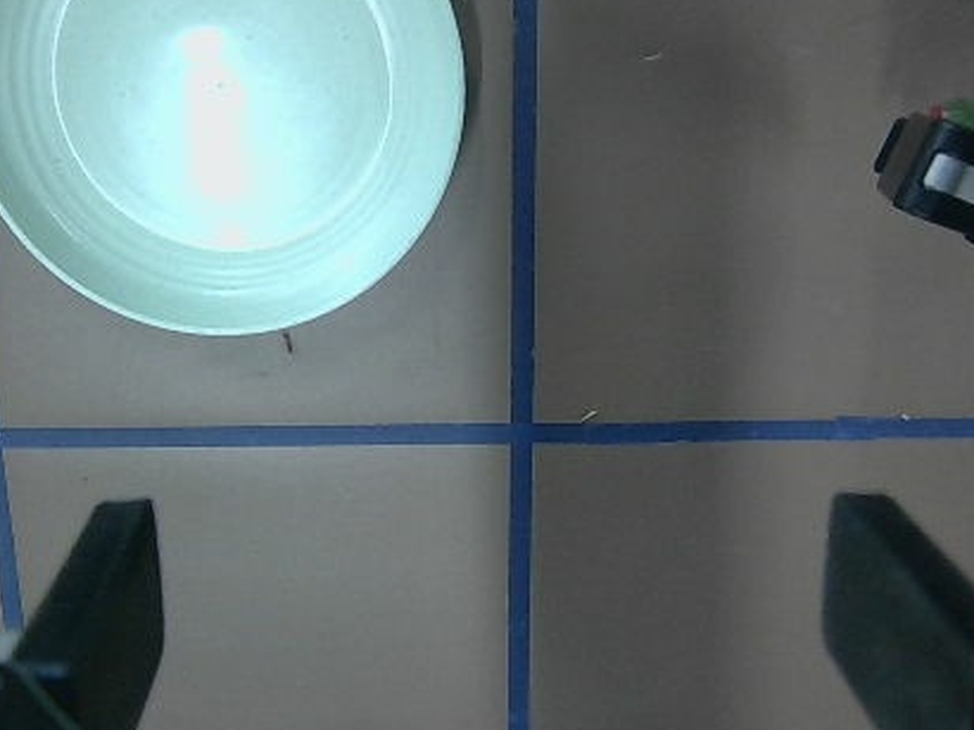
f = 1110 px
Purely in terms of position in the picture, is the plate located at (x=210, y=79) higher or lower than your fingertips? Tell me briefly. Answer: The plate located at (x=210, y=79) is higher in the picture.
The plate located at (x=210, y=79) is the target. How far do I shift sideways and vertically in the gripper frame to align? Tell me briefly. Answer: Move 9.9 cm left and 4.6 cm up.
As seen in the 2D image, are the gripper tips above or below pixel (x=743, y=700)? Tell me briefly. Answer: In the 2D image, the gripper tips are above pixel (x=743, y=700).
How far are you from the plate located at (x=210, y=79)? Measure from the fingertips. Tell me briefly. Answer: 31.8 cm, roughly.
